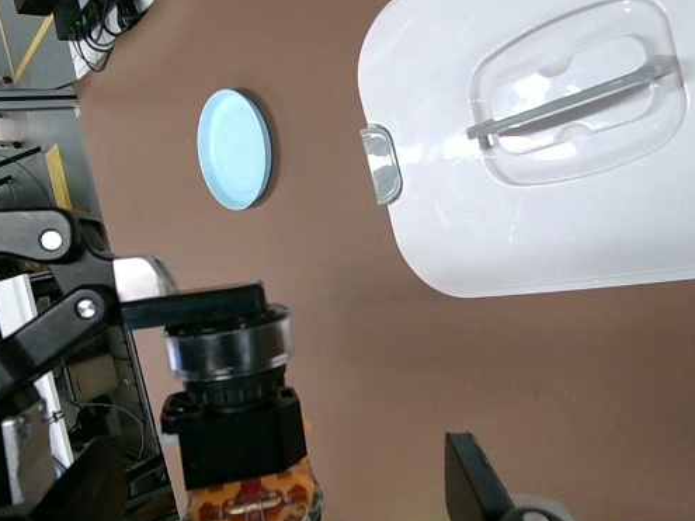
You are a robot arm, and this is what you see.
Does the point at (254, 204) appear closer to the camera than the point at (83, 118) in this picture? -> yes
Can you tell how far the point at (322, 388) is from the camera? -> 32.0 inches
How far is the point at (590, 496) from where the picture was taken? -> 21.6 inches
